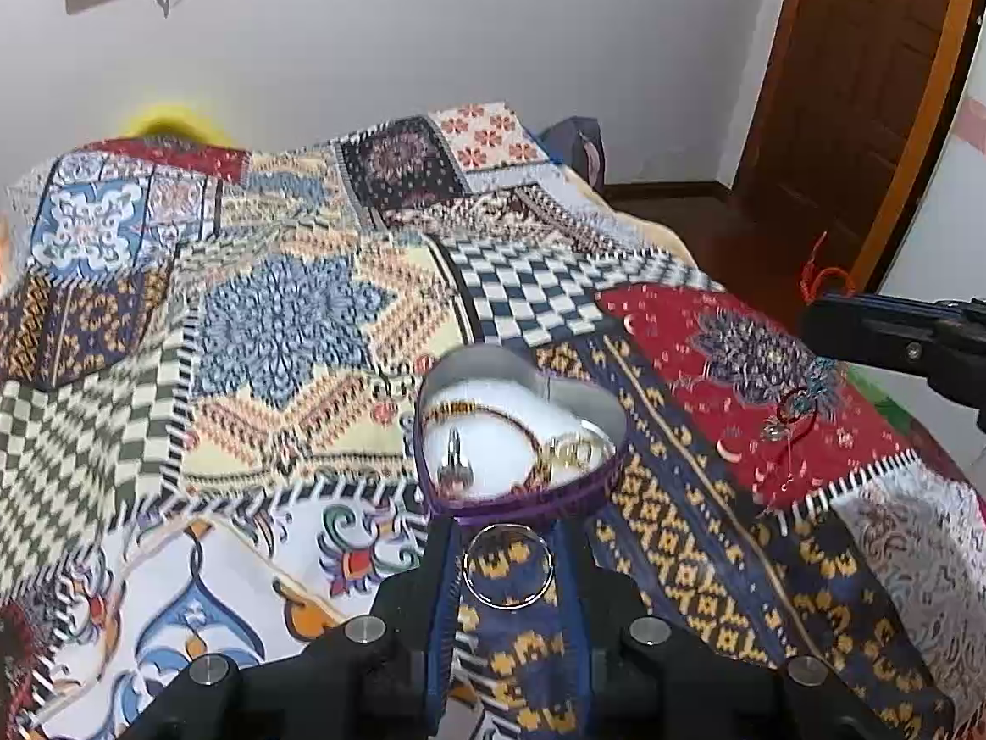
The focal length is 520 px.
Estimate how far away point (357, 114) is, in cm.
120.7
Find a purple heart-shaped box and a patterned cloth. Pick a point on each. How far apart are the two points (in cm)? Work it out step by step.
Purple heart-shaped box: pixel (577, 498), depth ~ 21.7 cm
Patterned cloth: pixel (191, 483), depth ~ 20.5 cm
Difference across the image ~ 17.4 cm
Depth difference = 21.7 - 20.5 = 1.2 cm
Straight-line distance = sqrt(difference across the image**2 + depth difference**2) = sqrt(17.4**2 + 1.2**2) = 17.4 cm
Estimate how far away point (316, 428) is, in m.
0.242
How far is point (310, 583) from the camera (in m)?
0.185
